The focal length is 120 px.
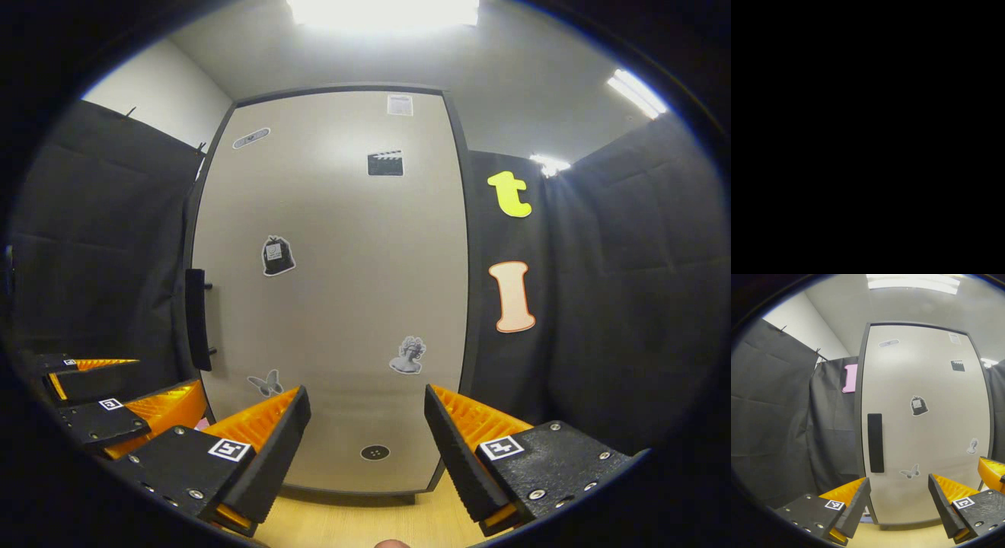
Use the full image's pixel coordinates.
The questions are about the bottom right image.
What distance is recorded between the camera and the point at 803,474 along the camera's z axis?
2.817ft

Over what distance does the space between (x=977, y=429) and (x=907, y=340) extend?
39.1 centimetres

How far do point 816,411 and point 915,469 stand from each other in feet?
3.654

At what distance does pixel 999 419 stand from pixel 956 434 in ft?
2.827

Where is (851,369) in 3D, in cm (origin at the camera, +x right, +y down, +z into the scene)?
(-20.9, -52.3, 130.4)

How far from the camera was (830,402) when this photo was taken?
1.210 meters

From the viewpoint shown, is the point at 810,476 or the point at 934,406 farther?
the point at 810,476

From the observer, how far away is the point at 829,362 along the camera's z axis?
1367 mm

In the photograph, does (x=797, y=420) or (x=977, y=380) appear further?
(x=797, y=420)

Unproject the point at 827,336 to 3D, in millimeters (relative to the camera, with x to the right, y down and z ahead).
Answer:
(-974, -1764, 2056)

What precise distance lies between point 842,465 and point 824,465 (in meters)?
0.180

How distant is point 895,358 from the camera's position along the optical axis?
31.8cm

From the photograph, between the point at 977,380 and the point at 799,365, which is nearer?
the point at 977,380

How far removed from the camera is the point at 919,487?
26.2 cm

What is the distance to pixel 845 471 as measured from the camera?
998mm

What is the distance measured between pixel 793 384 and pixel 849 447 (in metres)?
0.863

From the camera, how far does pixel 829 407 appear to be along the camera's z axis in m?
1.190

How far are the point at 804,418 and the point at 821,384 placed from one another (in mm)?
450

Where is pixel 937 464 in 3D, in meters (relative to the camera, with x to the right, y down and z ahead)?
(0.180, 0.168, 0.261)

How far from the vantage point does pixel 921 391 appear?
0.292 m

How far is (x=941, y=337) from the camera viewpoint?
0.984 feet
